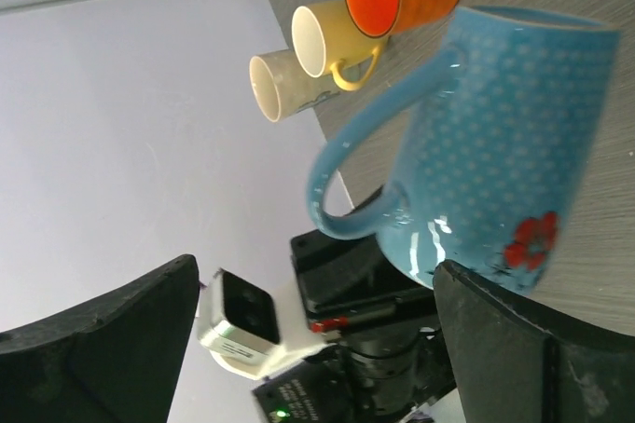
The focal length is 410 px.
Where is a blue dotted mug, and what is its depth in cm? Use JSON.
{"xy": [504, 94], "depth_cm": 13.5}
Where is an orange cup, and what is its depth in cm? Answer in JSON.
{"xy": [387, 10], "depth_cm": 38.0}
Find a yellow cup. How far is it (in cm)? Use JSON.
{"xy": [332, 46], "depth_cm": 45.5}
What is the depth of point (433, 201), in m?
0.158
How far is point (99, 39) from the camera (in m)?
0.717
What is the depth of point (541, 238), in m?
0.151
